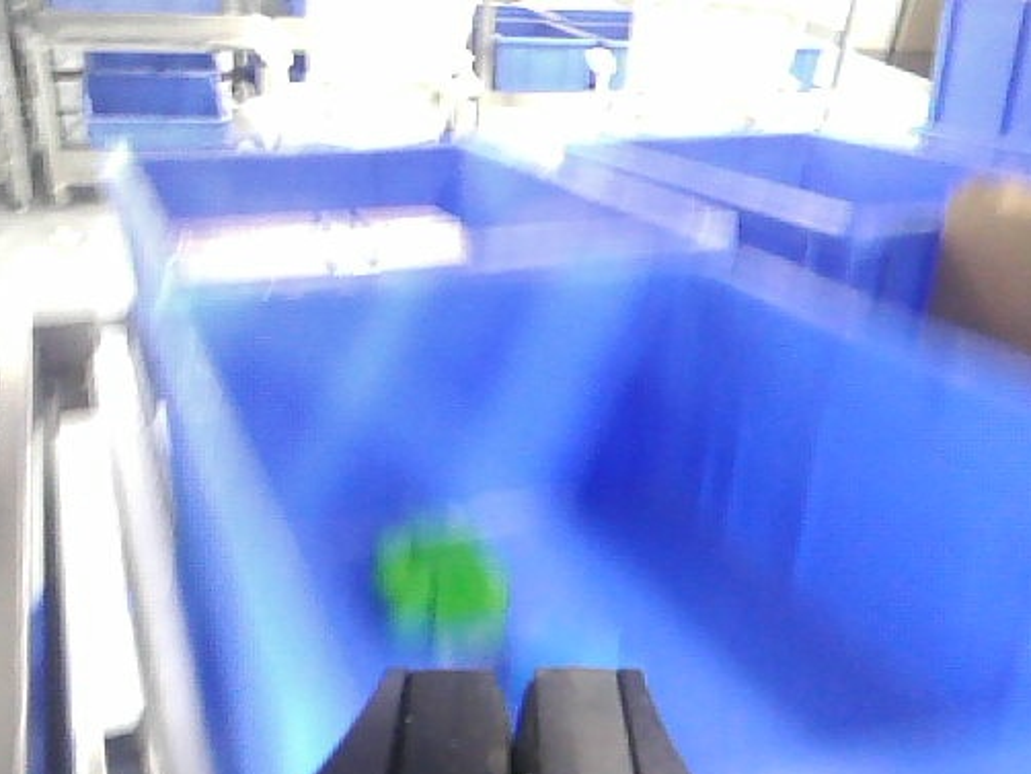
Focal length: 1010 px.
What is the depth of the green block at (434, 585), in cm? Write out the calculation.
True size ≈ 7.0 cm
Opposite edges: (376, 585), (506, 585)
Size in pixels = 506 − 376 = 130 px
Depth = focal length × true size ÷ size in pixels = 1010 × 7.0 ÷ 130 = 54.4 cm
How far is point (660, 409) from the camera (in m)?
0.617
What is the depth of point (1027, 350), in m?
0.664
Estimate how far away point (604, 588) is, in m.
0.560
